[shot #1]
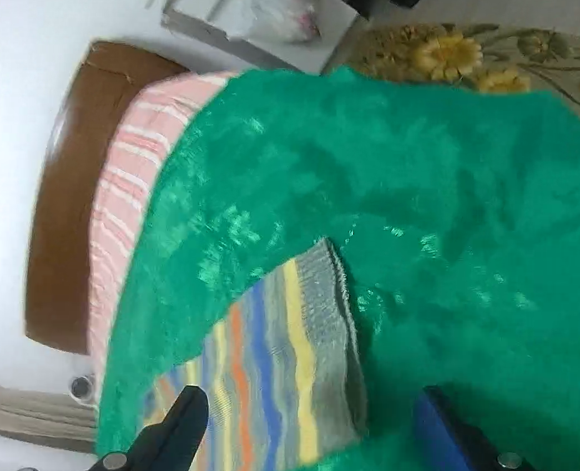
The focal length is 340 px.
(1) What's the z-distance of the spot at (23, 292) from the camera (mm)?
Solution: 1627
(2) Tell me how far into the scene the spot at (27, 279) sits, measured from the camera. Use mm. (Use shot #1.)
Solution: 1575
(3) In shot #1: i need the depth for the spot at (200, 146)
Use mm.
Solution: 614
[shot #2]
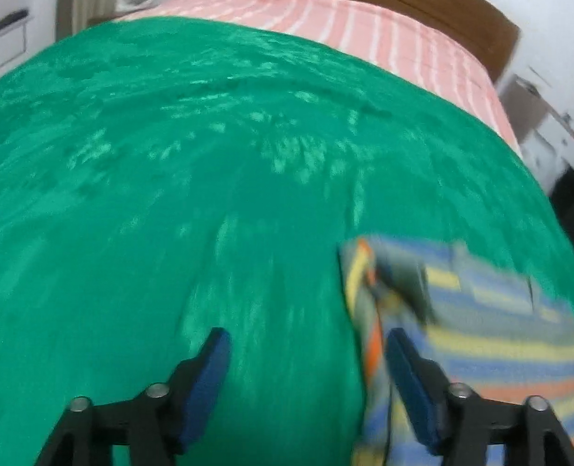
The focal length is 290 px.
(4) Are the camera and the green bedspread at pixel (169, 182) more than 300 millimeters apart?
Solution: no
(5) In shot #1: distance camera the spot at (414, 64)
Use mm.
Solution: 945
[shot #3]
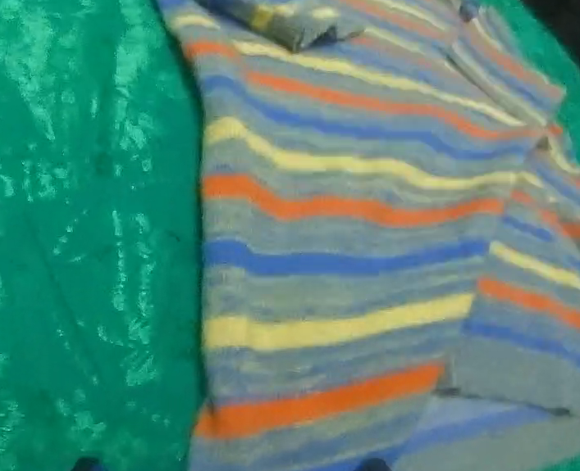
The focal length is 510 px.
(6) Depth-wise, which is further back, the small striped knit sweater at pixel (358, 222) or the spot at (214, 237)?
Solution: small striped knit sweater at pixel (358, 222)
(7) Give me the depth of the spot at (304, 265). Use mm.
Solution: 190
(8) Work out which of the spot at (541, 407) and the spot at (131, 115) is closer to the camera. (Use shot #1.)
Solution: spot at (541, 407)
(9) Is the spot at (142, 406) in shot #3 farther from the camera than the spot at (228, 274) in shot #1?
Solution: no
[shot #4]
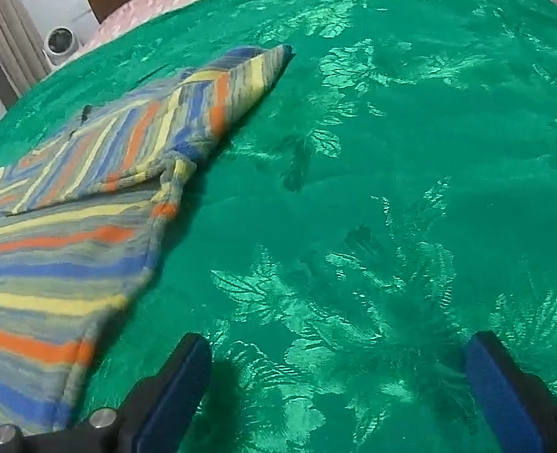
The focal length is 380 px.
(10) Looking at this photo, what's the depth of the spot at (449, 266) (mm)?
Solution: 115
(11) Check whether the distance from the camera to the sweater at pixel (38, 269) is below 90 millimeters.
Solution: no
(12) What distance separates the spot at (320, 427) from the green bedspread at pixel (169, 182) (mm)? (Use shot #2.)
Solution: 215
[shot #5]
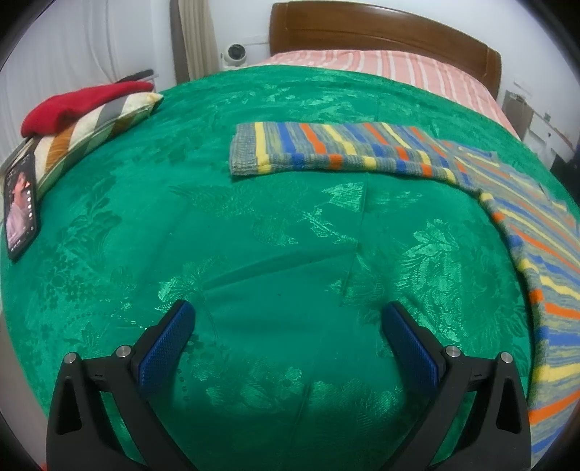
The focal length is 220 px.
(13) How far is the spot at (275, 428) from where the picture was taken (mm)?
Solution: 61
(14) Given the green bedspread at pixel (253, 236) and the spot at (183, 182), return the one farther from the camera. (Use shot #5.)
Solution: spot at (183, 182)
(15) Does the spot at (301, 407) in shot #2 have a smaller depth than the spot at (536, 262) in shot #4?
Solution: no
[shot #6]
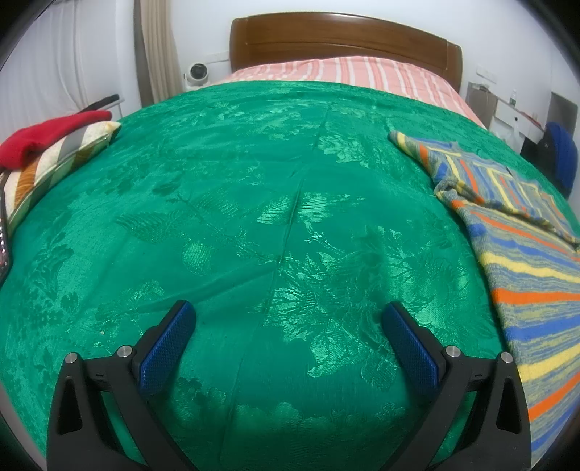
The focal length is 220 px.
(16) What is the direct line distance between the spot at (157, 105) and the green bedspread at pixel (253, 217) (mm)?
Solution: 697
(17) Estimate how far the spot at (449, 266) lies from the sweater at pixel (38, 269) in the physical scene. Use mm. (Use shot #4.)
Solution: 228
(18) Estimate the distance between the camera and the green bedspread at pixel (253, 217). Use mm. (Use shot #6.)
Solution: 136
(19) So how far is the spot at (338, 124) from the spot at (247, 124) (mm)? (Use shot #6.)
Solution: 133
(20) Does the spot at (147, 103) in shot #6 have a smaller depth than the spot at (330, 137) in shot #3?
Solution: no
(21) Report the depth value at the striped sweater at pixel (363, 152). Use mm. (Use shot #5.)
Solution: 173
